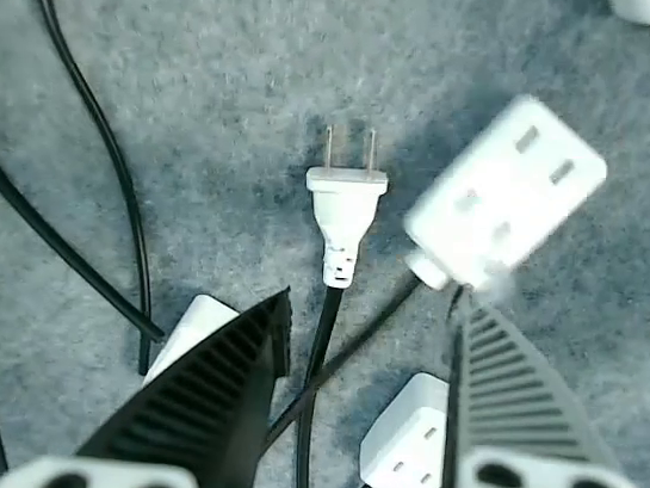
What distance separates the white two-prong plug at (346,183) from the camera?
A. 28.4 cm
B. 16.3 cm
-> B. 16.3 cm
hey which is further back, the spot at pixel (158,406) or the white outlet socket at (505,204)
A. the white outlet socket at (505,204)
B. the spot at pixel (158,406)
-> A. the white outlet socket at (505,204)
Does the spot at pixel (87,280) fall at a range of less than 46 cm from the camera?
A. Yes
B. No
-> A. Yes
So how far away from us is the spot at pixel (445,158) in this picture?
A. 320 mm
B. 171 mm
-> B. 171 mm
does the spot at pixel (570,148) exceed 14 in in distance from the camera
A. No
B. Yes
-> A. No
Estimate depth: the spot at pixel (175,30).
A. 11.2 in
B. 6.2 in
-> B. 6.2 in
